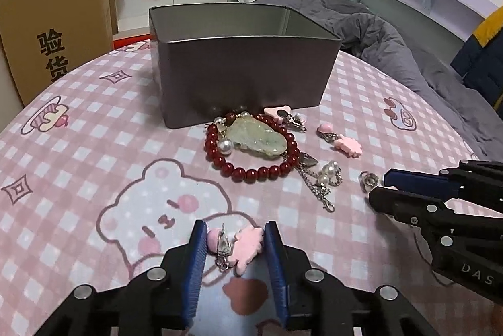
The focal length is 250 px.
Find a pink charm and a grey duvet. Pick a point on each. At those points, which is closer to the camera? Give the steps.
Pink charm: pixel (249, 239), depth: about 12.5 cm
Grey duvet: pixel (367, 35), depth: about 92.1 cm
Comparison: 12.5 < 92.1
Closer to the camera: pink charm
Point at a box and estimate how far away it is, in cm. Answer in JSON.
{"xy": [219, 59], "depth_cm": 14.7}
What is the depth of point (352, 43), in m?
1.03
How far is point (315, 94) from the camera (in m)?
0.21
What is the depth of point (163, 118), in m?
0.18
